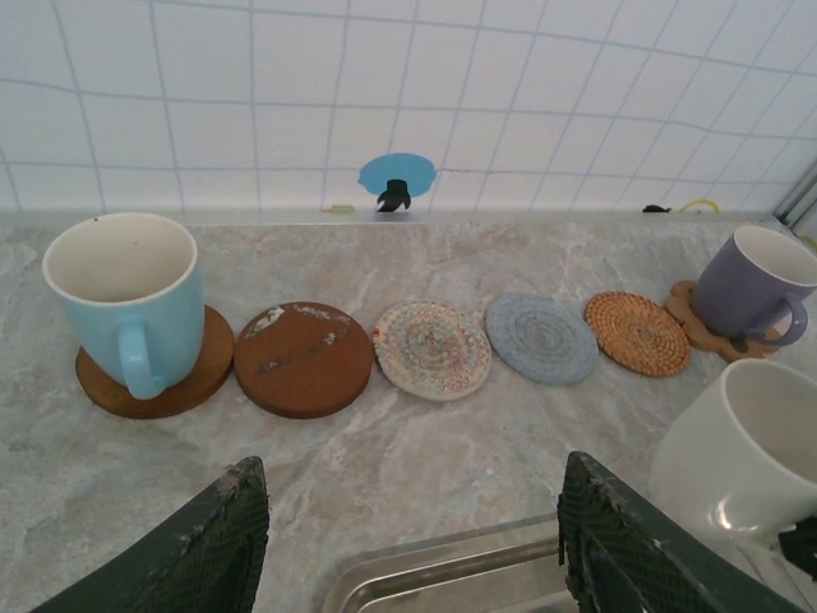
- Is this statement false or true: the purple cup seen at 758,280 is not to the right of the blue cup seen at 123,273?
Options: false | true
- false
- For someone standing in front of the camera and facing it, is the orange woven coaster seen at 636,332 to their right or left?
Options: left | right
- left
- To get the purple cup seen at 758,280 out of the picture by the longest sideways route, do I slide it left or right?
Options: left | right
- left
